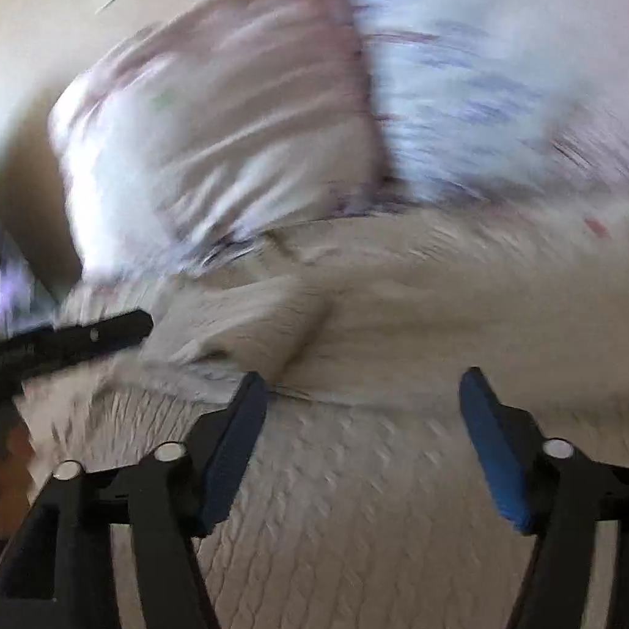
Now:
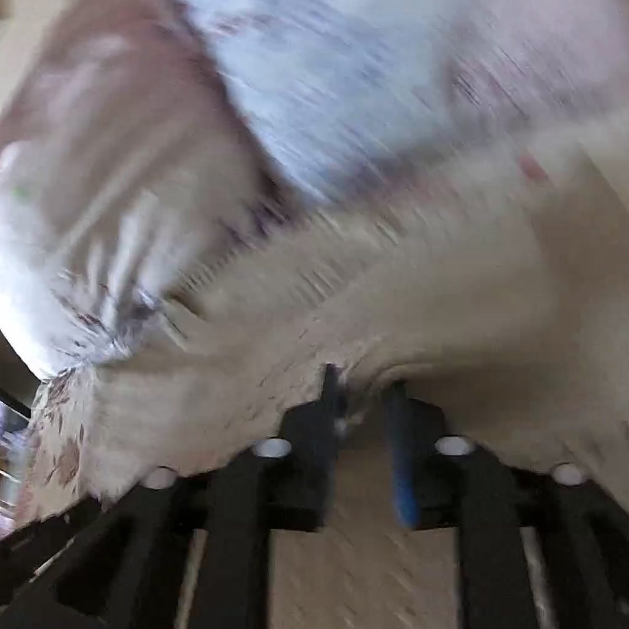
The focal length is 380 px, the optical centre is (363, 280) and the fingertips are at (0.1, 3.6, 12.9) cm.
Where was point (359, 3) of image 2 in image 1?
[505, 55]
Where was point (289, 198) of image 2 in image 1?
[400, 189]
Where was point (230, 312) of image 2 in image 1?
[321, 262]
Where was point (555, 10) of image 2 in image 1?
out of view
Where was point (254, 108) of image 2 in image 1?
[394, 108]
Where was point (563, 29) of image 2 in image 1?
out of view
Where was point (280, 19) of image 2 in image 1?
[440, 45]
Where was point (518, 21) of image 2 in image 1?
[618, 113]
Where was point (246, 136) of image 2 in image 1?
[379, 128]
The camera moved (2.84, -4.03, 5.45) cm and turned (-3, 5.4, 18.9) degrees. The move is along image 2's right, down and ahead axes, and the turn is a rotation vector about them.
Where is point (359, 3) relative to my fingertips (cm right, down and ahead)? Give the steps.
Same point in image 1: (505, 55)
Lens distortion: too large to triangulate
Estimated depth ≈ 20.1 cm
Right of the camera ≈ -0.2 cm
Down from the camera ≈ -18.2 cm
Offset = (right, down, depth) − fingertips = (-0.2, -18.2, 20.1) − (0.1, 3.6, 12.9) = (-0.3, -21.8, 7.2) cm
Would the fingertips close on that exact spot? no
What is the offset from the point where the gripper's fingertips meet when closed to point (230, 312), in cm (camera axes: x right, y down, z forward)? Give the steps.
Same point in image 1: (321, 262)
Lens distortion: too large to triangulate
Estimated depth ≈ 28.9 cm
Right of the camera ≈ -10.6 cm
Down from the camera ≈ 2.6 cm
Offset = (right, down, depth) − fingertips = (-10.6, 2.6, 28.9) − (0.1, 3.6, 12.9) = (-10.7, -1.0, 16.0) cm
Would the fingertips close on that exact spot? no
